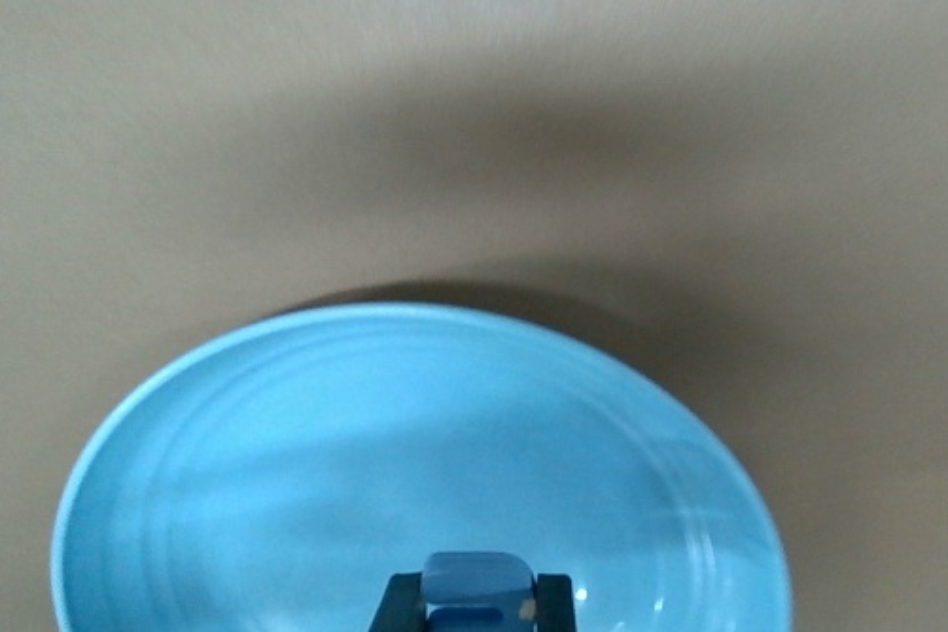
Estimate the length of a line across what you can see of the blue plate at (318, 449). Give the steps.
True size ≈ 17.3 cm
Edge pixels: (58, 515), (756, 493)
Size in the image = √((756 - 58)² + (515 - 493)²) = 698 px
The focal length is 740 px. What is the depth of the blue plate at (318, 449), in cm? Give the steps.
Depth = focal length × true size / size in the image = 740 × 17.3 / 698 = 18.3 cm
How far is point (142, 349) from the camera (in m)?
0.193
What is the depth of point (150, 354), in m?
0.194
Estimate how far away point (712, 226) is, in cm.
17.8
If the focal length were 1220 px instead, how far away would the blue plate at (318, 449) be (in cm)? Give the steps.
Depth = focal length × true size / size in the image = 1220 × 17.3 / 698 = 30.2 cm
